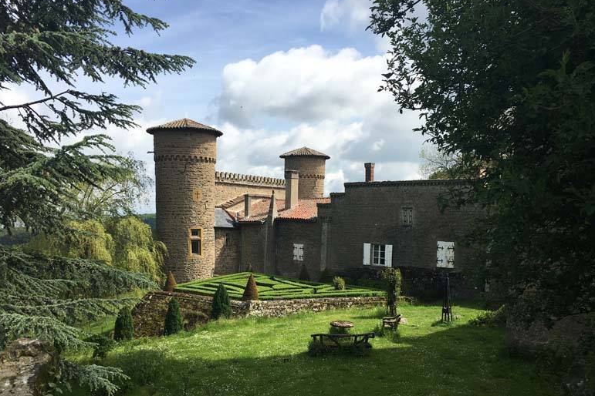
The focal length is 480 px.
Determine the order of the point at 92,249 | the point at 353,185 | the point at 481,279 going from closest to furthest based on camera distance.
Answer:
1. the point at 481,279
2. the point at 92,249
3. the point at 353,185

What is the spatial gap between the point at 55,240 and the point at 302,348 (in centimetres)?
1548

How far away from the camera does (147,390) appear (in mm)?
11375

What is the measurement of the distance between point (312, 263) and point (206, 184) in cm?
827

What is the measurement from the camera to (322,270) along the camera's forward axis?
3010 cm

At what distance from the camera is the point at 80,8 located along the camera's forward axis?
997cm

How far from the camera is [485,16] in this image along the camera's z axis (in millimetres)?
7686

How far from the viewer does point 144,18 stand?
1037 cm

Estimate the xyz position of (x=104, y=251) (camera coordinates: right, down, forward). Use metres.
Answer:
(-9.86, 2.74, 24.75)

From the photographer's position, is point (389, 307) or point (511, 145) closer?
point (511, 145)

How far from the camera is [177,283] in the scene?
29204 mm

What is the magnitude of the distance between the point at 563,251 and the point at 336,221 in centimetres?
2187

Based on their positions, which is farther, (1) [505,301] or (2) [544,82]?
(1) [505,301]

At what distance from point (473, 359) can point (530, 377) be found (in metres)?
3.30

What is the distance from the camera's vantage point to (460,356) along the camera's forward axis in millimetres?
13955

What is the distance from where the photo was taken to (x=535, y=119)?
25.4 ft

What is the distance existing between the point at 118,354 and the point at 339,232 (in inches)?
632

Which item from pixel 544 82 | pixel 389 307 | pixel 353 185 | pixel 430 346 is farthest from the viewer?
pixel 353 185

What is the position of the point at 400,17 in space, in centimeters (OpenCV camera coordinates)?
(220, -388, 1035)

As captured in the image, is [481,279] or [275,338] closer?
[481,279]

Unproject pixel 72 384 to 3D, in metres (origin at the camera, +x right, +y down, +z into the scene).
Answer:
(-5.72, 4.75, 12.33)

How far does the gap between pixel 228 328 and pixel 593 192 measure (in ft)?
52.3

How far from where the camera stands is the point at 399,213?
27.3m
